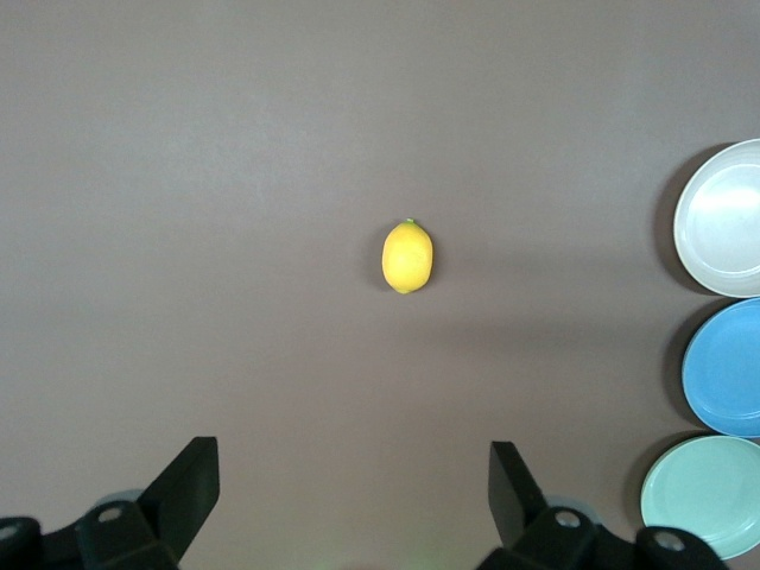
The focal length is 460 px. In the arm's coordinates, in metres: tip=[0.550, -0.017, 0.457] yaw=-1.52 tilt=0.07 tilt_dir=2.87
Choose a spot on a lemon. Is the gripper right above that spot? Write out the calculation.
Lemon: at (407, 249)
Going straight down, the gripper lands at: (383, 284)
Error right in the image ≈ 0.032 m
Error up in the image ≈ 0.049 m
Image right, in the arm's axes = (cos(yaw), sin(yaw)) = (cos(-1.52), sin(-1.52)) = (0.051, -0.999)
Image up, in the arm's axes = (-sin(yaw), cos(yaw)) = (0.999, 0.051)
Move = error right · image right + error up · image up = 0.032 · (0.051, -0.999) + 0.049 · (0.999, 0.051) = (0.051, -0.029) m
New position = tip + move = (0.550, -0.017) + (0.051, -0.029) = (0.601, -0.046) m
Length of the move = √(0.051² + (-0.029)²) = 0.059 m
Lined up (within 0.02 m)? 0.059 ≥ 0.02, so no
